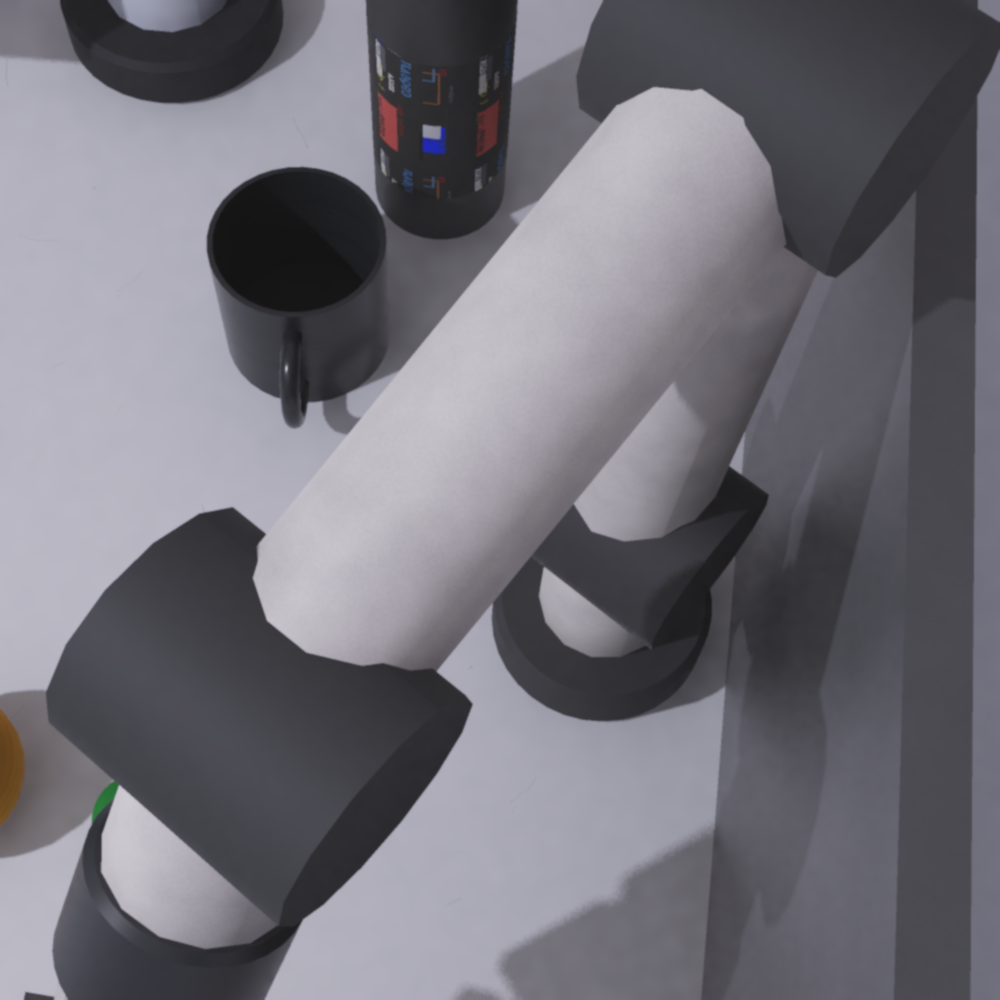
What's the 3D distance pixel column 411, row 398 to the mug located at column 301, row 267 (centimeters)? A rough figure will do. 48
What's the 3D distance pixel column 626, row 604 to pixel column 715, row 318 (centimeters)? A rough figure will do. 23
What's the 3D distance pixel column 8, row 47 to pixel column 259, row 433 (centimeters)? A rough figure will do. 31
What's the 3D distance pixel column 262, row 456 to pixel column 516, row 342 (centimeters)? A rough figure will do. 44
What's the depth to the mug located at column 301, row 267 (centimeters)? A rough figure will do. 90
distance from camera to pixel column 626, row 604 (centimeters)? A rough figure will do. 66
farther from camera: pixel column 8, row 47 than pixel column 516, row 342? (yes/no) Yes
